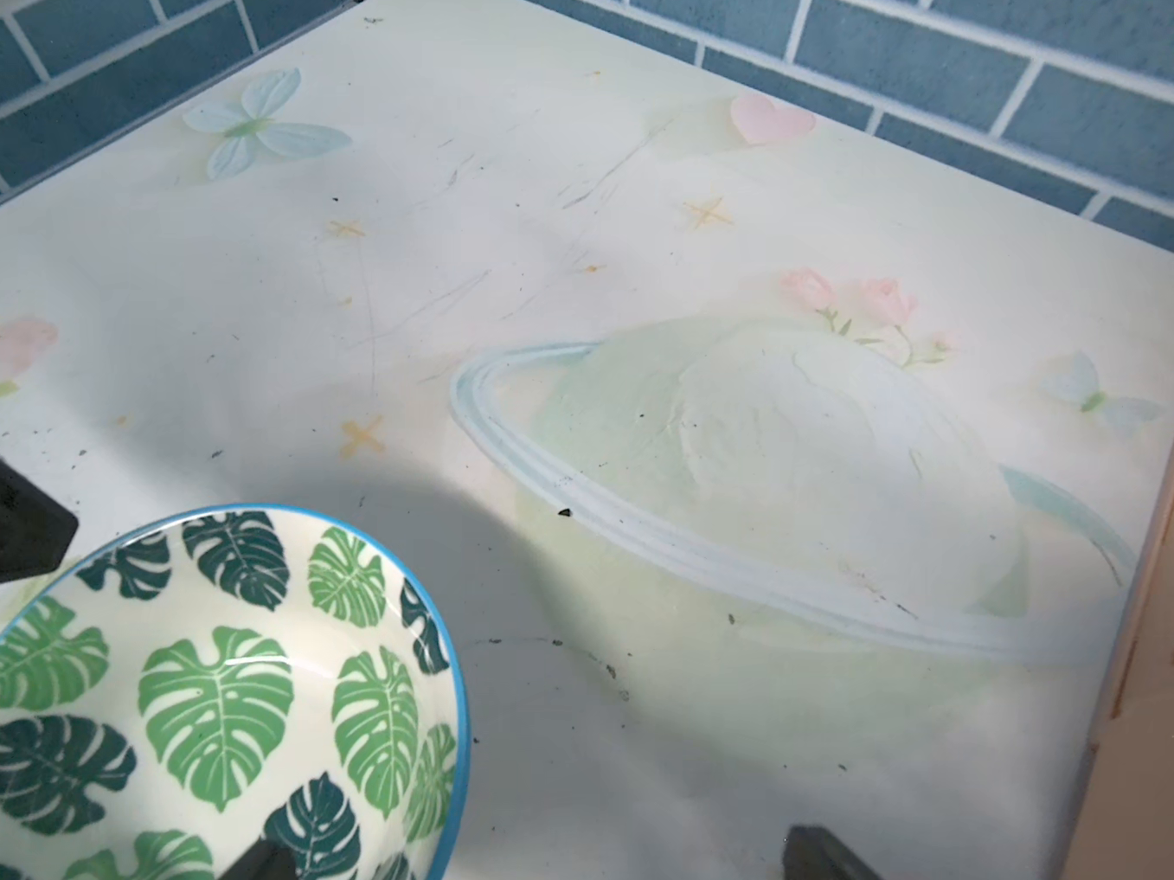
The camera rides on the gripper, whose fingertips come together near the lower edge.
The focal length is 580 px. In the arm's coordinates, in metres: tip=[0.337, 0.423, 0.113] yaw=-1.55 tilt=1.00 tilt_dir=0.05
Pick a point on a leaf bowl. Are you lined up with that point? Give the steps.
Leaf bowl: at (219, 693)
Where the gripper would land, going straight down: (540, 875)
Error right in the image: about -0.096 m
Error up in the image: about 0.043 m
Image right, in the arm's axes = (cos(yaw), sin(yaw)) = (cos(-1.55), sin(-1.55)) = (0.021, -1.000)
Image up, in the arm's axes = (-sin(yaw), cos(yaw)) = (1.000, 0.021)
Move = error right * image right + error up * image up = -0.096 * (0.021, -1.000) + 0.043 * (1.000, 0.021) = (0.041, 0.097) m
Goal = tip + move = (0.337, 0.423) + (0.041, 0.097) = (0.378, 0.520) m
Distance to move = sqrt(0.041^2 + 0.097^2) = 0.105 m
Lined up (within 0.02 m)? 0.105 >= 0.02, so no
